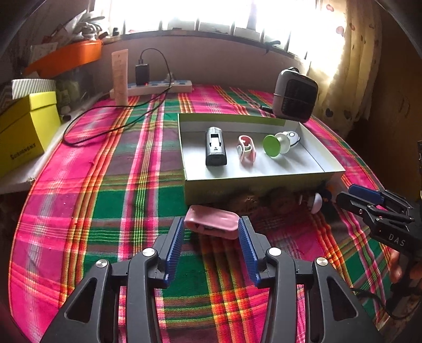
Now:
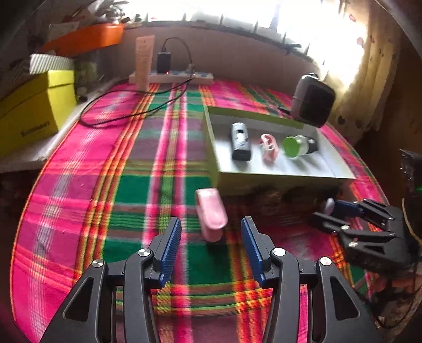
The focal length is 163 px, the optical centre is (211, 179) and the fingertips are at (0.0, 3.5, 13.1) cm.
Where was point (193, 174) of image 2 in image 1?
[166, 185]
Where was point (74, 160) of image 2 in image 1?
[57, 179]
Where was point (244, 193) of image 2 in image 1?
[217, 200]
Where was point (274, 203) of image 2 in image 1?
[248, 207]
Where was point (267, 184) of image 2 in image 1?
[244, 188]
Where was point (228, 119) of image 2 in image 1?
[203, 124]
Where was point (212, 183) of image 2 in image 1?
[184, 192]
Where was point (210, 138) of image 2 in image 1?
[180, 147]
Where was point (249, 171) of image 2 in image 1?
[225, 176]
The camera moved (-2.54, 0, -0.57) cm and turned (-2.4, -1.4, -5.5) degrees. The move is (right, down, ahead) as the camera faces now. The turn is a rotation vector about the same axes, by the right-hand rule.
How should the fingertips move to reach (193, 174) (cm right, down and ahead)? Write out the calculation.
Same point in image 1: (166, 185)
Lens distortion: small
With the camera's turn undone = (166, 185) rotated by (2.4, 1.4, 5.5) degrees = (170, 174)
Parallax in x = 170 − 193 = -23 px
Pixels from centre = 170 − 211 = -41 px
Depth = (focal length × move right − pixels from centre × move ahead) / parallax = (163 × (-2.54) − (-41) × (-0.57)) / (-23) = (-414.02 − 23.37) / (-23) = -437.39 / (-23) = 19.0 cm
Right of the camera = (x − centre x) × depth / focal length = (193 − 211) × 19.0 / 163 = -2.1 cm
Down from the camera = (y − centre y) × depth / focal length = (174 − 179) × 19.0 / 163 = -0.6 cm
From the fingertips = (right, down, depth) − fingertips = (-2.1, -0.6, 19.0) − (0.0, 3.5, 13.1) = (-2.1, -4.1, 5.9) cm
Between the fingers? no
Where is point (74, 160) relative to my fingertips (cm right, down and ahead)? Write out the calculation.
Same point in image 1: (57, 179)
Lens distortion: too large to triangulate
Estimated depth ≈ 16.6 cm
Right of the camera ≈ -18.9 cm
Down from the camera ≈ -2.7 cm
From the fingertips = (right, down, depth) − fingertips = (-18.9, -2.7, 16.6) − (0.0, 3.5, 13.1) = (-18.9, -6.2, 3.5) cm
Between the fingers? no
